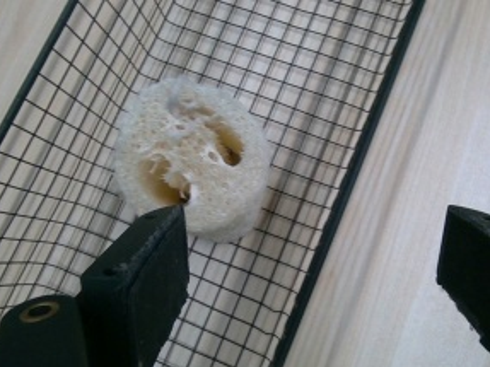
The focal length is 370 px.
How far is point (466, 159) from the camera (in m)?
0.223
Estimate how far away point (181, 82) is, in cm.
14.3
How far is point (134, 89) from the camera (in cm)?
23.9
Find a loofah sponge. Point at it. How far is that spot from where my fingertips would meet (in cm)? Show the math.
Where the fingertips would meet: at (313, 229), depth ≈ 11.4 cm
Loofah sponge: at (192, 145), depth ≈ 14.8 cm
Forward = object depth − fingertip depth = 14.8 − 11.4 = 3.4 cm
Right of the fingertips ≈ -4.5 cm
Down from the fingertips ≈ -3.1 cm
Distance = √(forward² + right² + down²) = √(3.4² + (-4.5)² + (-3.1)²) = 6.4 cm
